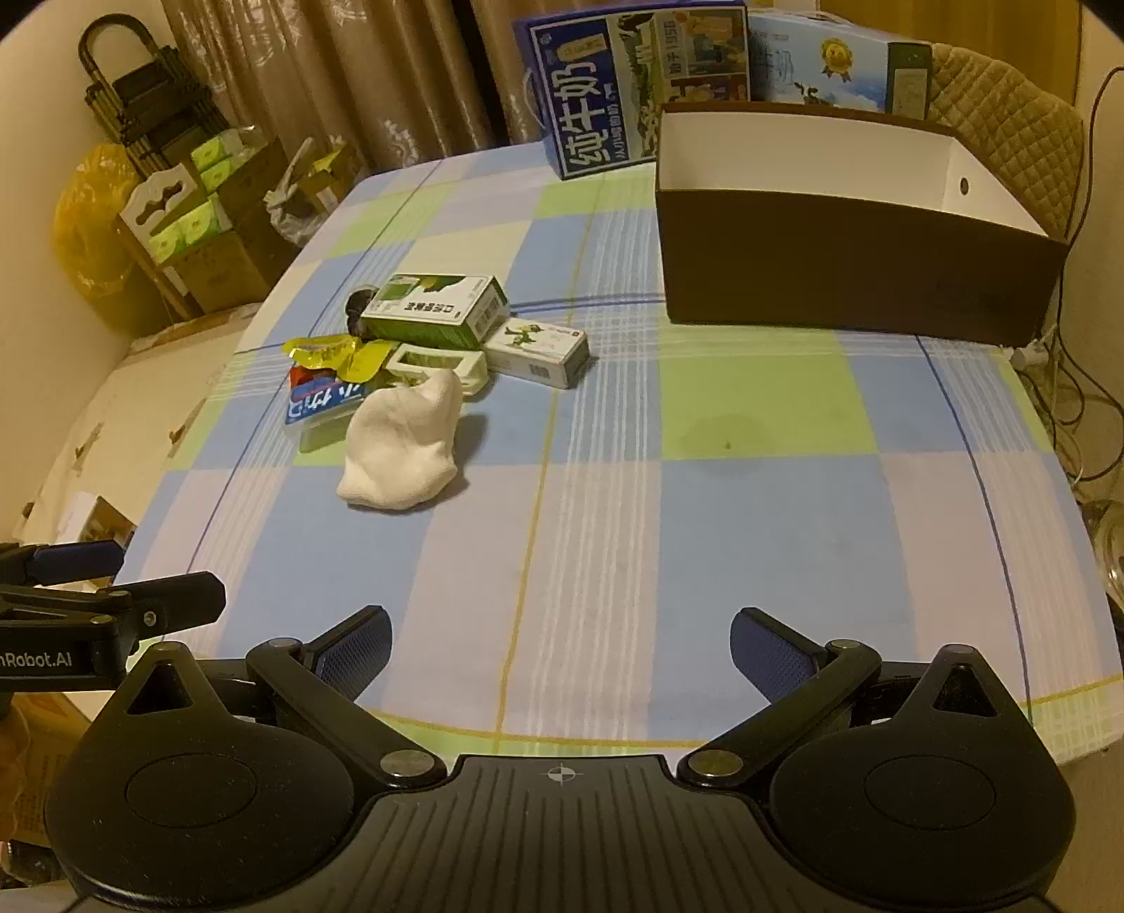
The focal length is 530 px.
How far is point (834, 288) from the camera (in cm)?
34.2
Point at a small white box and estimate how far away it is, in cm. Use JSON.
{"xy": [532, 350], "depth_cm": 37.8}
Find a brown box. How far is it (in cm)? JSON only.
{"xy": [794, 217], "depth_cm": 30.1}
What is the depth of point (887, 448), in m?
0.300
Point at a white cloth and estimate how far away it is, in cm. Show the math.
Position in the image: (400, 435)
Edge pixels: (395, 510), (402, 387)
Apparent size = √((402 − 395)² + (510 − 387)²) = 123 px
Physical size ≈ 8.0 cm
Distance = focal length × physical size ÷ apparent size = 530 × 8.0 ÷ 123 = 34.5 cm
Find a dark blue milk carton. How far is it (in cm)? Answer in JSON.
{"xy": [603, 71], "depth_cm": 47.9}
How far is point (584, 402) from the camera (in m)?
0.372
